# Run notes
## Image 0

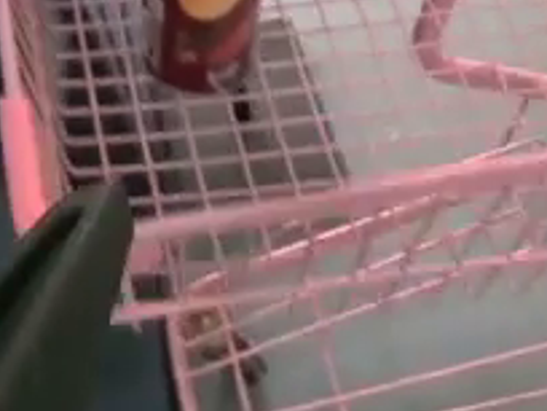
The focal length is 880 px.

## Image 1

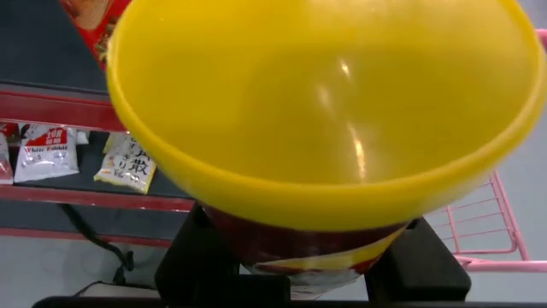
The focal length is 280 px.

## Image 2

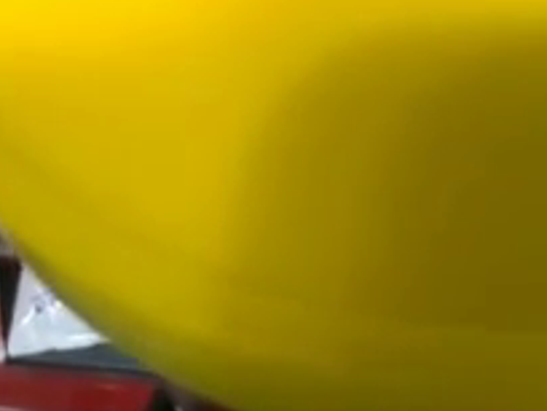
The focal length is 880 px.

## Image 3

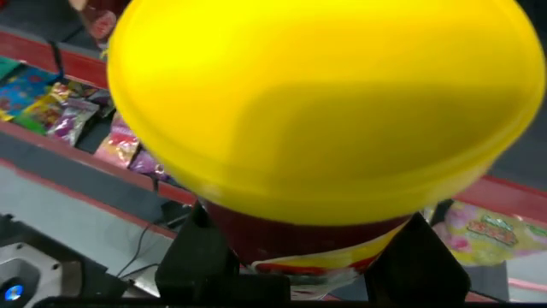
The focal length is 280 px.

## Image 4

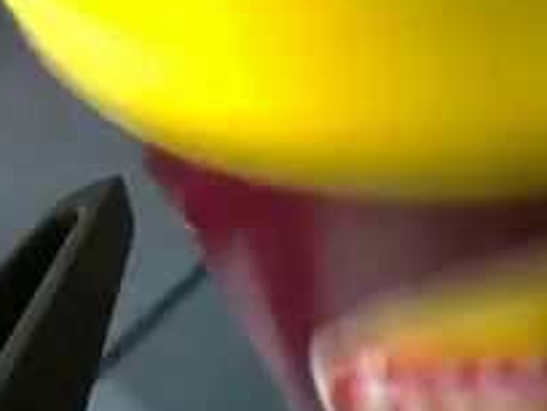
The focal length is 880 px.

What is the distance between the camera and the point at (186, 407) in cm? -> 26.3 centimeters
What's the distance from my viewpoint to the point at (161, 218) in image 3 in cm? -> 108.6 centimeters
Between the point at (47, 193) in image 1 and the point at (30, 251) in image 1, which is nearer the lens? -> the point at (47, 193) in image 1
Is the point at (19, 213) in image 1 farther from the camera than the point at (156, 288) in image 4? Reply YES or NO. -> YES
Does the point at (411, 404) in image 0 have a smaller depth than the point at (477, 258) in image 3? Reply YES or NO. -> NO
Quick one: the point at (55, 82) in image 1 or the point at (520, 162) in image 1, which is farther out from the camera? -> the point at (520, 162) in image 1
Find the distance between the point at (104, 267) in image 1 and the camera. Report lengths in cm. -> 103.1 centimeters
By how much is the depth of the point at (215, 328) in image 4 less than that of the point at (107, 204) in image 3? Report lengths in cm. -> 84.8 centimeters
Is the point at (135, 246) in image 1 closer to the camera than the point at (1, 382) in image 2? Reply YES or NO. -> NO
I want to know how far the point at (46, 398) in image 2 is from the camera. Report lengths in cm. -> 73.9 centimeters
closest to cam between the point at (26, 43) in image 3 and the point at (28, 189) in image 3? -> the point at (26, 43) in image 3
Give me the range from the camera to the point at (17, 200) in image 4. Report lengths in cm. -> 31.9 centimeters
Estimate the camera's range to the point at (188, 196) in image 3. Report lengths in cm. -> 74.3 centimeters
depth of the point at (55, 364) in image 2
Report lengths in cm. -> 72.3 centimeters
